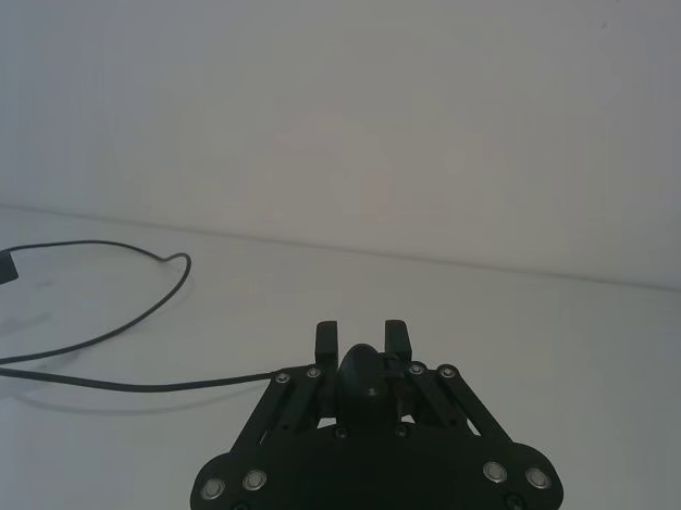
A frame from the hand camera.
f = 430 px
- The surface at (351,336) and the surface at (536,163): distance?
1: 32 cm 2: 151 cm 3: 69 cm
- 1
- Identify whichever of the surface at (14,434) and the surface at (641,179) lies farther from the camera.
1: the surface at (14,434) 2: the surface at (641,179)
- 2
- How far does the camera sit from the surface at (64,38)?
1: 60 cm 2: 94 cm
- 1
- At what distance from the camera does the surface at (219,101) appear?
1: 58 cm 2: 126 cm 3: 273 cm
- 1
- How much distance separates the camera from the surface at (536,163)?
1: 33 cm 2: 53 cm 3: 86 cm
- 2
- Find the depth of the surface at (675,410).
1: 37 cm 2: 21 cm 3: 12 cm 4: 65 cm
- 1
